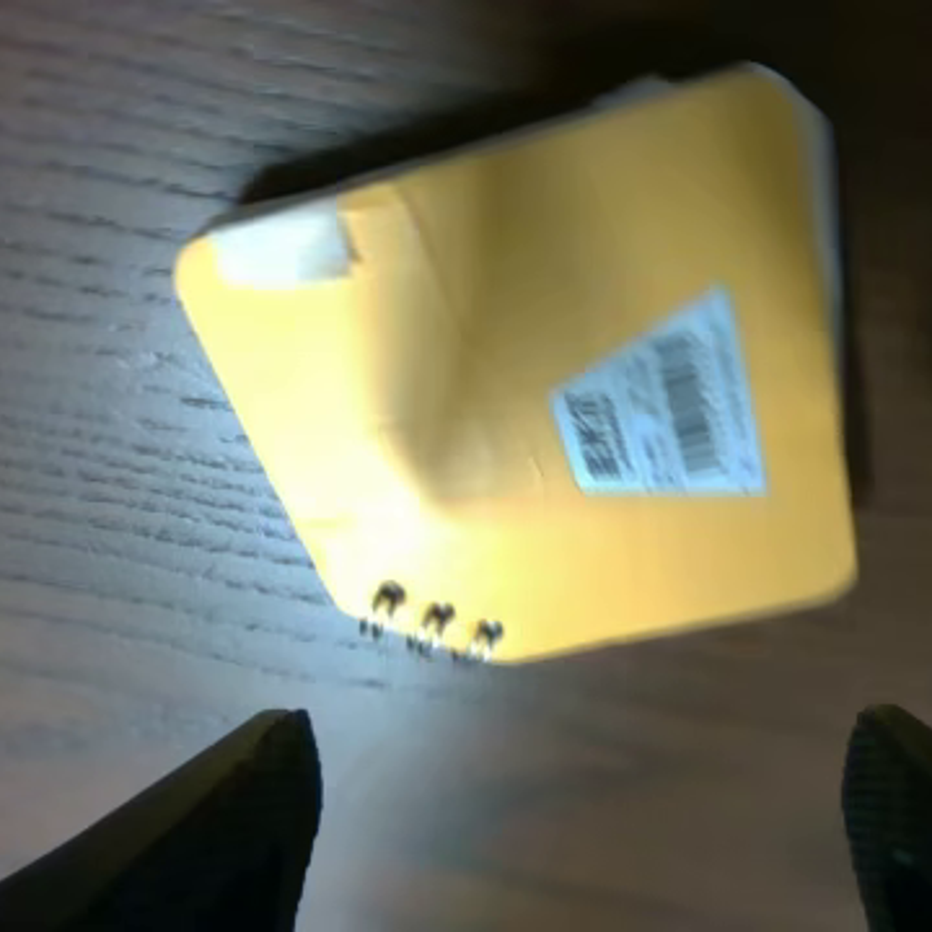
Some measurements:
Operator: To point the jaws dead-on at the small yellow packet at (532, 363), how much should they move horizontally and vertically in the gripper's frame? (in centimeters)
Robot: Move 0.6 cm left and 3.8 cm up.
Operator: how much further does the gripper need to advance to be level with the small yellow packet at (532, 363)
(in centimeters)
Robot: 3.0 cm along the approach axis.
